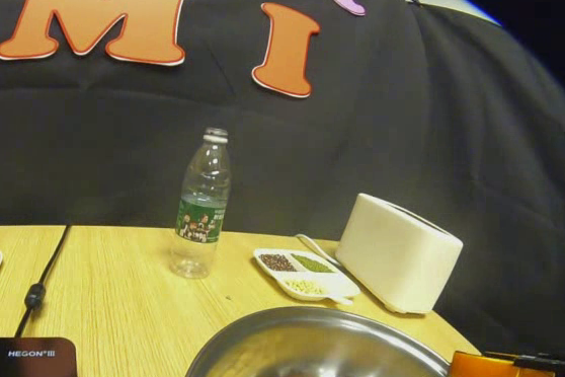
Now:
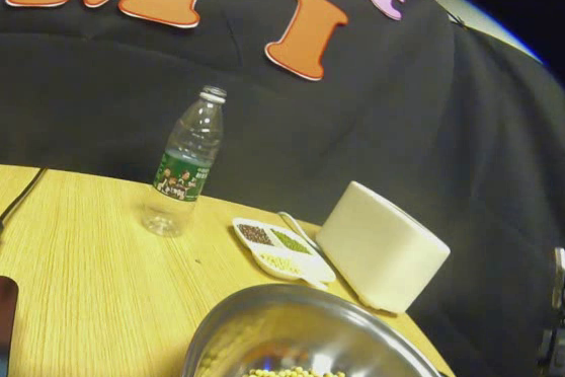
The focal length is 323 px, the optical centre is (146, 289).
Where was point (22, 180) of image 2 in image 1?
[51, 241]
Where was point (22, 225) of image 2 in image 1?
[61, 285]
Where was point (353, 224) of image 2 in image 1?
[368, 234]
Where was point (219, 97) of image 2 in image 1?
[221, 138]
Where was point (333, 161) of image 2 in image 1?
[337, 175]
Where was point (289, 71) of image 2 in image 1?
[279, 93]
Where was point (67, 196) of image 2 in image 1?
[96, 250]
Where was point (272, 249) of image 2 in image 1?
[296, 274]
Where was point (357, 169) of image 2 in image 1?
[361, 178]
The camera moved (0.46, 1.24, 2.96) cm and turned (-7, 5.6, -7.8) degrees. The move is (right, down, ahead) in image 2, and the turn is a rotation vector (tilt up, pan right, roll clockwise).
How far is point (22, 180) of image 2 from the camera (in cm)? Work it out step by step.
In image 1: (51, 241)
Lens distortion: too large to triangulate
Depth: about 46.0 cm
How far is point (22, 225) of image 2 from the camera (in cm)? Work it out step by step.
In image 1: (61, 285)
Lens distortion: too large to triangulate
Depth: about 35.5 cm
